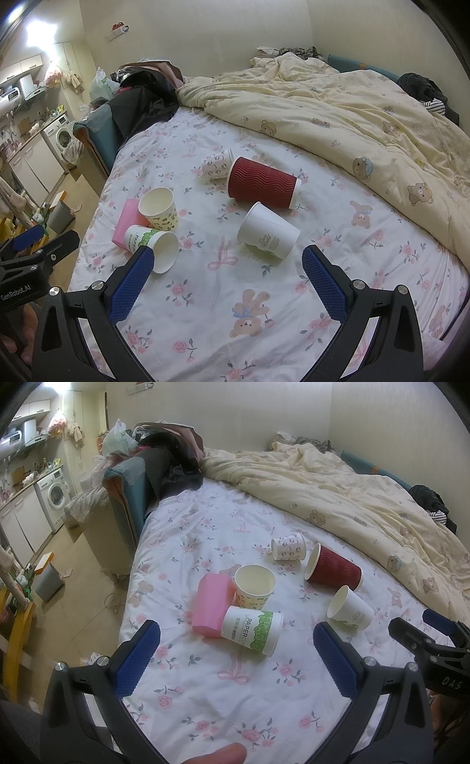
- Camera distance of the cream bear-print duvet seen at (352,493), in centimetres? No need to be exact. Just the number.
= 68
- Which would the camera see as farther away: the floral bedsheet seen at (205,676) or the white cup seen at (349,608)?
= white cup
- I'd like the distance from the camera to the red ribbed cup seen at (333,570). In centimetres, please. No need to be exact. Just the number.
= 34
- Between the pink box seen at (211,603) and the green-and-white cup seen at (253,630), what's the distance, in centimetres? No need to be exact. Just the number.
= 8
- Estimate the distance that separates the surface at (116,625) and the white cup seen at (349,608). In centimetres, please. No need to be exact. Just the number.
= 99
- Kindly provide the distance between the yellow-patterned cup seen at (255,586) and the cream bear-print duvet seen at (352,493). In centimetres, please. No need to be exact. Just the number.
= 76
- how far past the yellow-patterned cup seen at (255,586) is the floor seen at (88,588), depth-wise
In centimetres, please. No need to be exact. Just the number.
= 62
